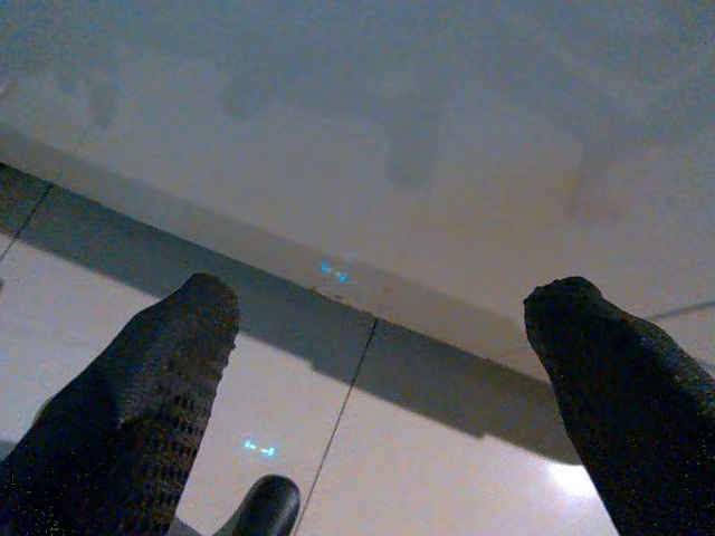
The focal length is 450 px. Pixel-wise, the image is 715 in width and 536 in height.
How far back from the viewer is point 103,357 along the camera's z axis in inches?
2.69

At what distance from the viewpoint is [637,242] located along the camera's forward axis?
26.4cm

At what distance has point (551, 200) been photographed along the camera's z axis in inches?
10.12

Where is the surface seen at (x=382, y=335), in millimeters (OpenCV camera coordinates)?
(39, 111, 681)

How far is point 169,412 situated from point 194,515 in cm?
64.2

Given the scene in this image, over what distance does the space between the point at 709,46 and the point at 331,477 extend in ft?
2.036

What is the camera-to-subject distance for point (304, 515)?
60.4 cm

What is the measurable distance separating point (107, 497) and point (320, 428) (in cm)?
61.9

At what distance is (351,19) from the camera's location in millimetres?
193

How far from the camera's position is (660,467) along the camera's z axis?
6.3 cm

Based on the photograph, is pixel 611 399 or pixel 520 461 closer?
pixel 611 399

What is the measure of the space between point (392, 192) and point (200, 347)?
252 millimetres

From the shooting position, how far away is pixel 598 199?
242mm

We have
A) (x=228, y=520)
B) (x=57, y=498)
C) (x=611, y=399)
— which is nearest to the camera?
(x=57, y=498)

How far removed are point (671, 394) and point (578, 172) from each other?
191mm

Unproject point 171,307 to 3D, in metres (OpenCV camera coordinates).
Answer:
(-0.033, 0.008, 0.080)

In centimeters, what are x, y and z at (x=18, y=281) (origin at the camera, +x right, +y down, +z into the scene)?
(-50.4, 3.0, 66.8)

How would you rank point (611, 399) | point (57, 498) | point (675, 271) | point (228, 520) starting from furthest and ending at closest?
point (228, 520)
point (675, 271)
point (611, 399)
point (57, 498)

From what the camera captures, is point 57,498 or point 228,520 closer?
point 57,498

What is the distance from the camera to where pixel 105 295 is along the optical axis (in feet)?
2.193

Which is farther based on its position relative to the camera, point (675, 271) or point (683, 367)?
point (675, 271)

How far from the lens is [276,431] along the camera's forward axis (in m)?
0.635

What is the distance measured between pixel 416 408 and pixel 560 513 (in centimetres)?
23.9
